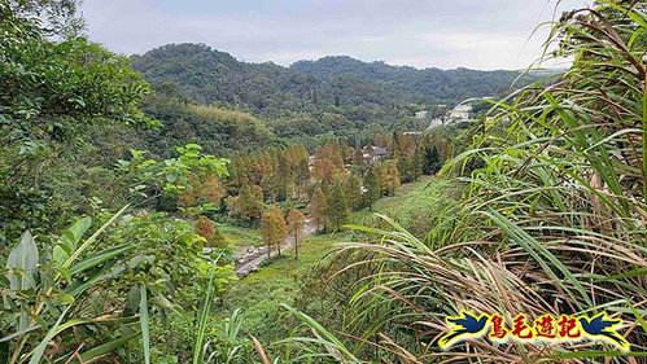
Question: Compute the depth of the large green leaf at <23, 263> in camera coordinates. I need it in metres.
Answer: Around 2.839 m.

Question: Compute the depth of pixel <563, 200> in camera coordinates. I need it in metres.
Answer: Around 2.926 m.

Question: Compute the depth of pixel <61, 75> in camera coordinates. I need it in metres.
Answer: Around 4.254 m.

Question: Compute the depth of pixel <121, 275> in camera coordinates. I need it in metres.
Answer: Around 2.875 m.

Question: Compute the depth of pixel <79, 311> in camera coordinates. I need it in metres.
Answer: Around 2.850 m.

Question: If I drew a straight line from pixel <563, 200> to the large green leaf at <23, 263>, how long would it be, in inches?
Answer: Around 100.6 in.

